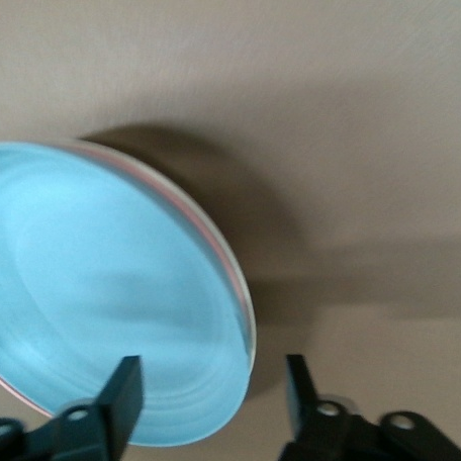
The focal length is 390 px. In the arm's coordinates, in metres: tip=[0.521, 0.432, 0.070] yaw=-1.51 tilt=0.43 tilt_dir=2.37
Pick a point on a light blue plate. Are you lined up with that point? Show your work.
Light blue plate: pixel (87, 287)
Where the gripper would land: (257, 288)
Offset right in the picture ≈ -0.094 m
Offset up in the picture ≈ 0.001 m
Picture right, in the arm's axes = (cos(yaw), sin(yaw)) = (cos(-1.51), sin(-1.51)) = (0.061, -0.998)
Picture up, in the arm's axes = (-sin(yaw), cos(yaw)) = (0.998, 0.061)
Move = offset right × picture right + offset up × picture up = -0.094 × (0.061, -0.998) + 0.001 × (0.998, 0.061) = (-0.005, 0.094) m
New position = tip + move = (0.521, 0.432) + (-0.005, 0.094) = (0.516, 0.526) m
Distance to move = √((-0.005)² + 0.094²) = 0.094 m
Lined up (within 0.02 m)? 0.094 ≥ 0.02, so no
